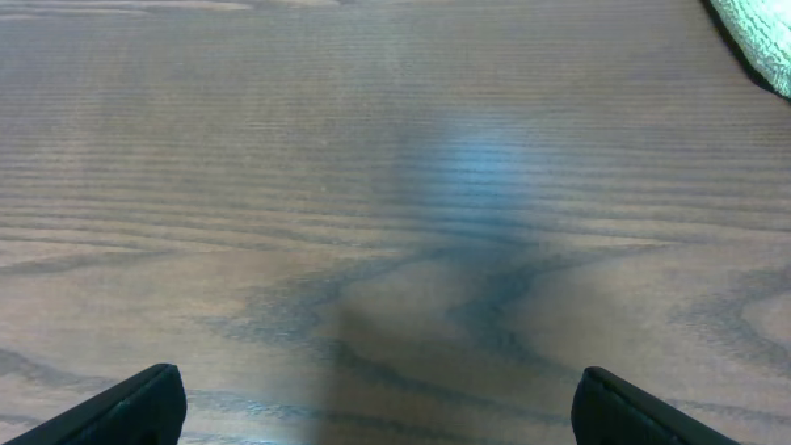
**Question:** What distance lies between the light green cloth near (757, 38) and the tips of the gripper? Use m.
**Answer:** 0.293 m

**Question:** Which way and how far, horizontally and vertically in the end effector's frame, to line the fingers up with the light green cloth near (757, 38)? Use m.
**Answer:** right: 0.213 m; up: 0.068 m

